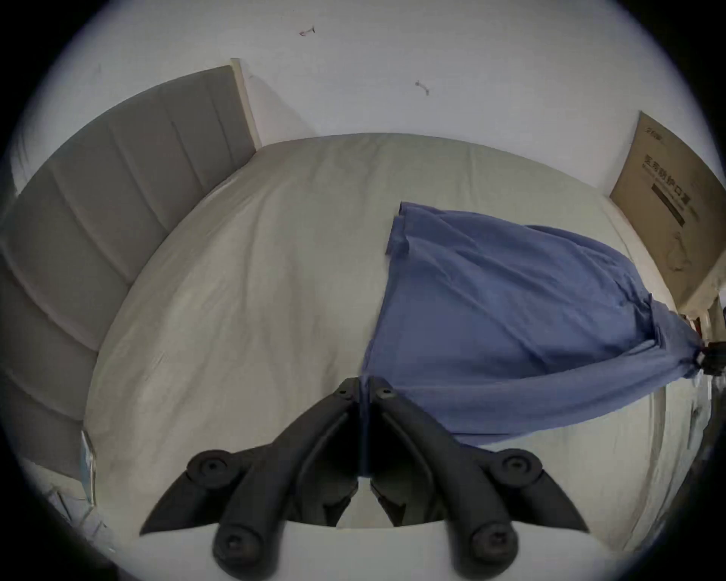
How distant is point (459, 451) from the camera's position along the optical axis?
1.93 inches

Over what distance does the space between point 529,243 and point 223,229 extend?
0.472 m

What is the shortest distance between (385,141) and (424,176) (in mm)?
246

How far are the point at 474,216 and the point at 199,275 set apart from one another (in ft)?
1.291

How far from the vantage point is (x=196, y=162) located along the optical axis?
0.377 m

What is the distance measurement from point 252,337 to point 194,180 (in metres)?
0.499

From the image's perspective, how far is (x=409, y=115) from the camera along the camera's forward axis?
515mm

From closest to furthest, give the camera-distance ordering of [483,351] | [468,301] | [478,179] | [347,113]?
[483,351]
[468,301]
[478,179]
[347,113]

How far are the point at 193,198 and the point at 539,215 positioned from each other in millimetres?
773

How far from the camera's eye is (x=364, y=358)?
182 mm

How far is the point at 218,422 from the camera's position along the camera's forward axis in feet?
0.485

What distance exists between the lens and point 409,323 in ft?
0.629

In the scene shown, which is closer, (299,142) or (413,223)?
(413,223)

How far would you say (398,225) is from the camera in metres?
0.264

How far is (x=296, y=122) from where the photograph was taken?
56.9cm

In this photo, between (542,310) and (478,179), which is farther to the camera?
(478,179)

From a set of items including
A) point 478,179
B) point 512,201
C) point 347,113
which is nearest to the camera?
point 512,201

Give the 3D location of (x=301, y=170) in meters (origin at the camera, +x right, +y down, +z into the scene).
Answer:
(-0.137, -0.268, 0.416)

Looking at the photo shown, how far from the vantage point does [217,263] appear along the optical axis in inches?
10.46

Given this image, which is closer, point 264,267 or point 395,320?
point 395,320

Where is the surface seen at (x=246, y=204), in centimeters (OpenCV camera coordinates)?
(-22.4, -16.6, 35.2)

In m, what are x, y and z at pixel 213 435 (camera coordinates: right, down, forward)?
(-0.142, 0.136, 0.140)

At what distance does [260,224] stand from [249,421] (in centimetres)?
27.7
